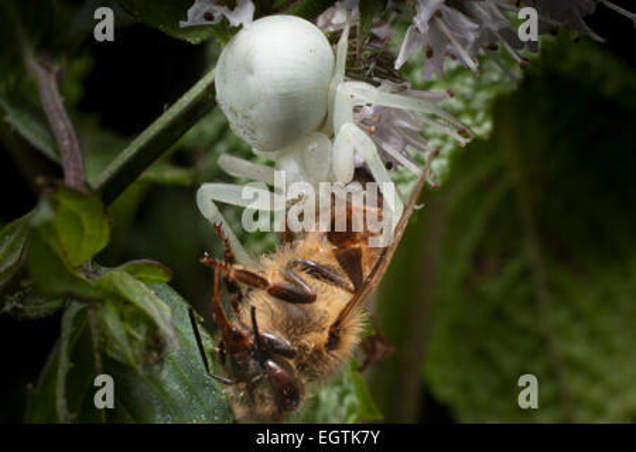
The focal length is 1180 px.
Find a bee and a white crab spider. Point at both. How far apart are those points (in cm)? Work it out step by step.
Bee: at (293, 314), depth ~ 5.4 cm
White crab spider: at (296, 112), depth ~ 5.2 cm
Offset across the image ~ 0.9 cm
Depth offset = 5.4 - 5.2 = 0.2 cm
Straight-line distance = sqrt(offset across the image**2 + depth offset**2) = sqrt(0.9**2 + 0.2**2) = 0.9 cm
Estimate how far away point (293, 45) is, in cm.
5.1
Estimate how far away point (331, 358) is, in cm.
5.5
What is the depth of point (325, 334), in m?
0.06
